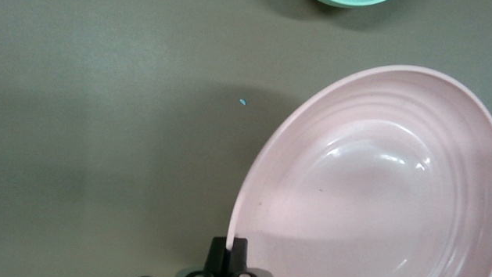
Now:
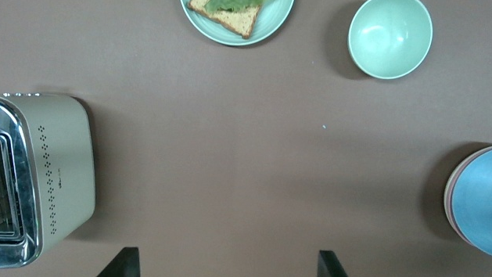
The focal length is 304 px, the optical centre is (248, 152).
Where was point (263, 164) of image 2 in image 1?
[136, 165]
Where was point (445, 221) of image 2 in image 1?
hidden
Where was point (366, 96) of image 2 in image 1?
[319, 51]
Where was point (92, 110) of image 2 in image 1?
out of view
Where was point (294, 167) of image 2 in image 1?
[191, 172]
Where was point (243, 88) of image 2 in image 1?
[97, 22]
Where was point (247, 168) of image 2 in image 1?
[107, 171]
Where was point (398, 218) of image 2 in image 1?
hidden
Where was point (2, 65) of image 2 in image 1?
out of view
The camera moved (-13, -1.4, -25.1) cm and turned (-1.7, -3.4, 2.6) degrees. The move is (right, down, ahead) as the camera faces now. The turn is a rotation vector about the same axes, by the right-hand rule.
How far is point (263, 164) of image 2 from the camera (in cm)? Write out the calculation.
In image 1: (136, 165)
Lens distortion: small
Corrected for the turn = (136, 165) rotated by (1.7, 3.4, -2.6) degrees = (157, 160)
Parallax in x = 157 − 263 = -106 px
Pixels from centre = 157 − 248 = -91 px
Depth = (focal length × move right − pixels from centre × move ahead) ÷ parallax = (304 × (-13) − (-91) × (-25.1)) ÷ (-106) = (-3952 − 2284.1) ÷ (-106) = -6236.1 ÷ (-106) = 58.8 cm
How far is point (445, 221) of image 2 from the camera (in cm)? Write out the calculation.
In image 1: hidden, so can't triangulate
Estimated depth ≈ 59.7 cm
